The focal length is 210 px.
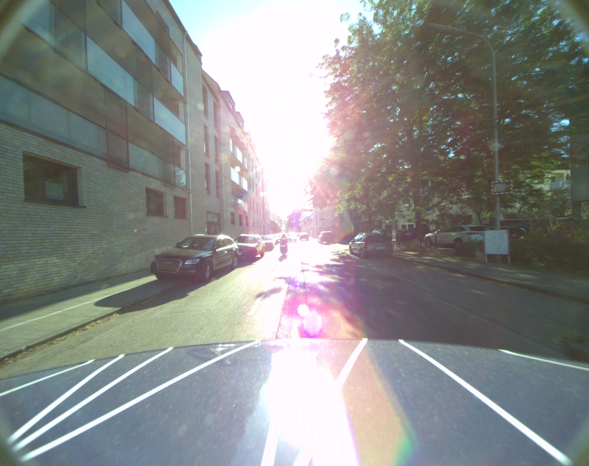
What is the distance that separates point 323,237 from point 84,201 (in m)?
25.4

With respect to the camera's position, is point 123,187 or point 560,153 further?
point 560,153

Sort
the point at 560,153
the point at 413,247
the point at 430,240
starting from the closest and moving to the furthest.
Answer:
the point at 560,153, the point at 413,247, the point at 430,240

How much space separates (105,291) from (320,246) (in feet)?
58.8

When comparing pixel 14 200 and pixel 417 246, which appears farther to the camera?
pixel 417 246

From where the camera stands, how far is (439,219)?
969 centimetres

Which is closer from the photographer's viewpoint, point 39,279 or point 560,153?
point 39,279

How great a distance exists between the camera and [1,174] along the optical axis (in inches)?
189

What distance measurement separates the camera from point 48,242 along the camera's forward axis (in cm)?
568

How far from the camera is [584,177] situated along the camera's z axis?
46.2ft

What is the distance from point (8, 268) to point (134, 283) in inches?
114

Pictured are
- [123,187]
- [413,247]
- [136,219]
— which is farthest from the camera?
[413,247]

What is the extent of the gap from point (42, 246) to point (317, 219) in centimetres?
4608

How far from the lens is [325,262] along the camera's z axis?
36.4 ft

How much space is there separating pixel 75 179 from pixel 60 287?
3.30 metres

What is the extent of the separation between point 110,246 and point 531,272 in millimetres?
13779

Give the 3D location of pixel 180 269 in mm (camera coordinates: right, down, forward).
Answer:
(-3697, 1110, 6668)

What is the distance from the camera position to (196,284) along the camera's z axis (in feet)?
25.7

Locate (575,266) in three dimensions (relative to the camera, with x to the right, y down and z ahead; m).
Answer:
(7.95, 0.88, 5.89)

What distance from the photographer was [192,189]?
43.2 ft

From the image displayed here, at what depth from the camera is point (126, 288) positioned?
684 centimetres

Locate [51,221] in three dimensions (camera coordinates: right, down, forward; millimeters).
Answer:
(-6811, -376, 5769)

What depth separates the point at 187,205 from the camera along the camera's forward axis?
12593 mm
